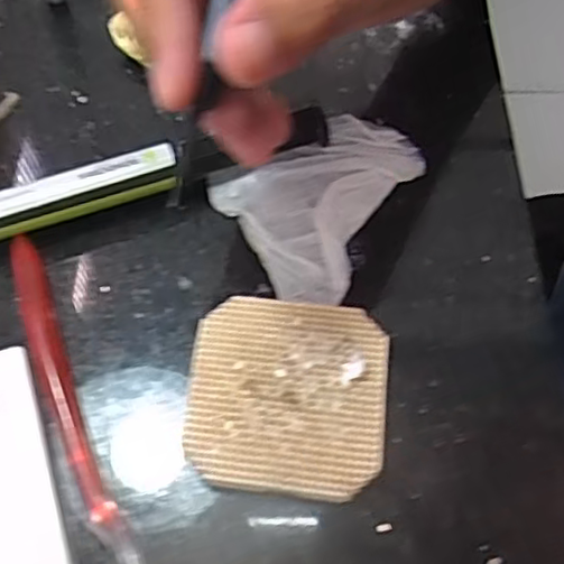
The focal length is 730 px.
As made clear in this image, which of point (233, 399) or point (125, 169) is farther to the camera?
point (125, 169)

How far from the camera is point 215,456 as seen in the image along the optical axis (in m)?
0.24

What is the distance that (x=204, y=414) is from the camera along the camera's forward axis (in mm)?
244

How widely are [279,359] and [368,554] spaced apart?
6.9 centimetres

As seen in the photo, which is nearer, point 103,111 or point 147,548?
point 147,548

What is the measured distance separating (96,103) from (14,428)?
15.1 centimetres

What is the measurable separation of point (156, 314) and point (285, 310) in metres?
0.05

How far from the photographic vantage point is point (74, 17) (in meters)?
0.35

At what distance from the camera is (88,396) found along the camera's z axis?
0.847ft

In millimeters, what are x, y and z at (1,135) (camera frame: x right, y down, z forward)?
(-121, -64, 313)

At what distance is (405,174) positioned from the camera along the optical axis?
0.30 meters

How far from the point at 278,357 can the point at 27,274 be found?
0.338 ft

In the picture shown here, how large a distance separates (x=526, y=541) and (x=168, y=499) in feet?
0.38

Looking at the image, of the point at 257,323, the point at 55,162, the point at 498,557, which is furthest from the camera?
the point at 55,162

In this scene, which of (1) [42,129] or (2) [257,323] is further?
(1) [42,129]

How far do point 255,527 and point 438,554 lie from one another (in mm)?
59

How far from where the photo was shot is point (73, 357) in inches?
10.44

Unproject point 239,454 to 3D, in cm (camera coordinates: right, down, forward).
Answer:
(-1.4, 5.6, 23.9)

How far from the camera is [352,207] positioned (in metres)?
0.29

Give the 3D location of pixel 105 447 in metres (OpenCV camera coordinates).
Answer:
(-0.060, 0.057, 0.250)

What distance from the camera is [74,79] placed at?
0.33 metres

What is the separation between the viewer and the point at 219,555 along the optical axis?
23.3cm

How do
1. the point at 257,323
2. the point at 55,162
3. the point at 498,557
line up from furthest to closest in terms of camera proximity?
the point at 55,162 > the point at 257,323 > the point at 498,557
